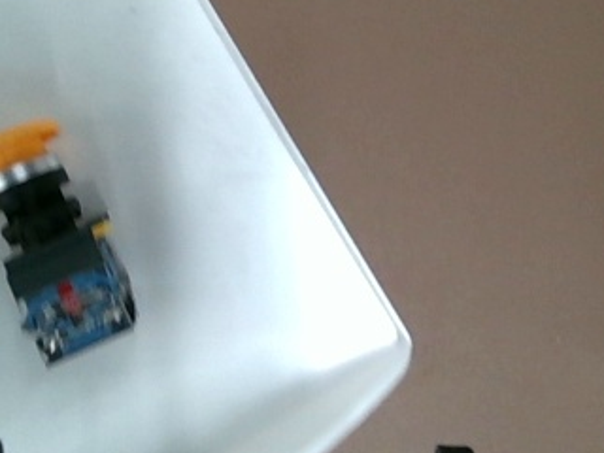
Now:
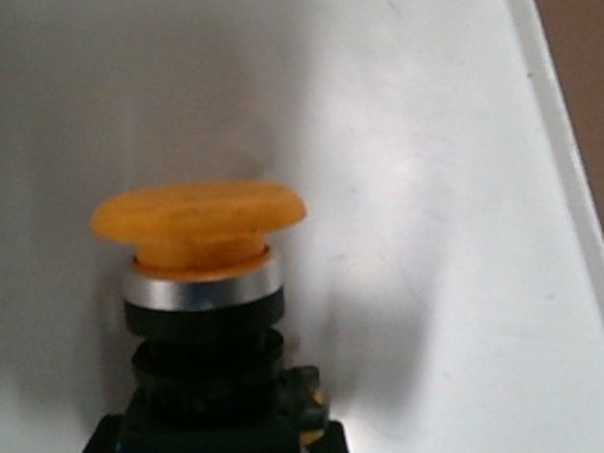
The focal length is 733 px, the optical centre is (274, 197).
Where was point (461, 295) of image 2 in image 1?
[202, 154]
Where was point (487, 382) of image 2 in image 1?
[229, 201]
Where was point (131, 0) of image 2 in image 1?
out of view
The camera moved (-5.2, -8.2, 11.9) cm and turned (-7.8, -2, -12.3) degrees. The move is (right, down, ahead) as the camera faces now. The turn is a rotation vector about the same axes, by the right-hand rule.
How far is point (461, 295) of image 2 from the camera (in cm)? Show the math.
Match in image 1: (202, 154)
Lens distortion: small
Corrected for the turn = (202, 154) rotated by (7.8, 2, 12.3) degrees = (248, 41)
Parallax in y = 41 - 295 = -254 px
Pixels from centre = 41 - 197 = -156 px
Depth = (focal length * move down - pixels from centre * move ahead) / parallax = (733 * (-8.2) - (-156) * 11.9) / (-254) = (-6010.6 - (-1856.4)) / (-254) = -4154.2 / (-254) = 16.4 cm
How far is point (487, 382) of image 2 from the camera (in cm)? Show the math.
Match in image 1: (229, 201)
Lens distortion: small
Corrected for the turn = (229, 201) rotated by (7.8, 2, 12.3) degrees = (265, 94)
Parallax in y = 94 - 382 = -288 px
Pixels from centre = 94 - 197 = -103 px
Depth = (focal length * move down - pixels from centre * move ahead) / parallax = (733 * (-8.2) - (-103) * 11.9) / (-288) = (-6010.6 - (-1225.7)) / (-288) = -4784.9 / (-288) = 16.6 cm
